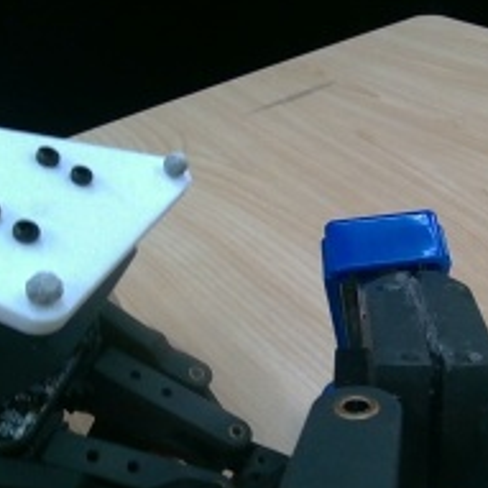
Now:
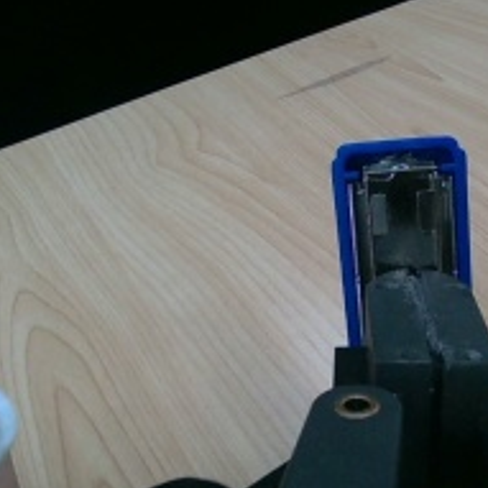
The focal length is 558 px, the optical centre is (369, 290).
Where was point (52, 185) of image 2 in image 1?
hidden
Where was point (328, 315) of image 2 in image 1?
[301, 260]
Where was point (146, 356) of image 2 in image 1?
[162, 291]
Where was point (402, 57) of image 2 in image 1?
[346, 81]
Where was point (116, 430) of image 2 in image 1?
hidden
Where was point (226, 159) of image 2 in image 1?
[208, 158]
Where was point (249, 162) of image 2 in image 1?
[227, 159]
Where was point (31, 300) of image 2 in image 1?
hidden
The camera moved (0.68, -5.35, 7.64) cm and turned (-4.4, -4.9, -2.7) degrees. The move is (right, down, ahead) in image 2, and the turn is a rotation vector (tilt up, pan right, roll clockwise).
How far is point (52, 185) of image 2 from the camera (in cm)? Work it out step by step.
In image 1: hidden, so can't triangulate
Estimated depth ≈ 31.5 cm
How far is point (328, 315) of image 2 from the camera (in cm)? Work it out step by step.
In image 1: (301, 260)
Lens distortion: small
Without the rotation = (301, 260) rotated by (4.4, 4.9, 2.7) degrees = (351, 215)
Shift in y = 215 - 315 = -100 px
Pixels from centre = 215 - 290 = -75 px
Depth = (focal length · move down - pixels from centre · move ahead) / shift = (558 · (-5.35) - (-75) · 7.64) / (-100) = (-2985.3 - (-573)) / (-100) = -2412.3 / (-100) = 24.1 cm
